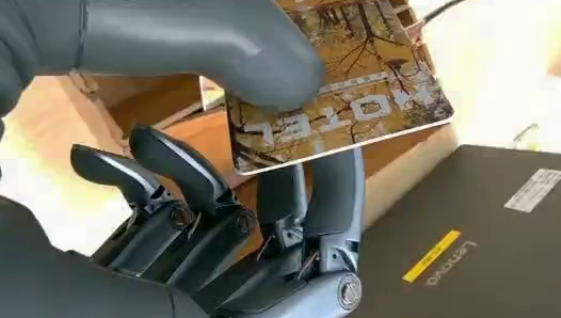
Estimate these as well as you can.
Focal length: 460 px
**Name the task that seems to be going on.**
Holding a hotel card

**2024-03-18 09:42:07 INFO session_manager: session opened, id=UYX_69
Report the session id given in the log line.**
The session id is UYX_69.

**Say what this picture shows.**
A robotic hand gripping a hotel card next to a dark Lenovo laptop.

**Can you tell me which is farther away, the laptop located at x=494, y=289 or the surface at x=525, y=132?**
The surface at x=525, y=132

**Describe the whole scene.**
A dark robotic hand with jointed fingers holds a card printed with trees and the word HOTEL. A dark Lenovo laptop with a yellow sticker and a white label is on the right, and wooden surfaces are visible behind the hand.

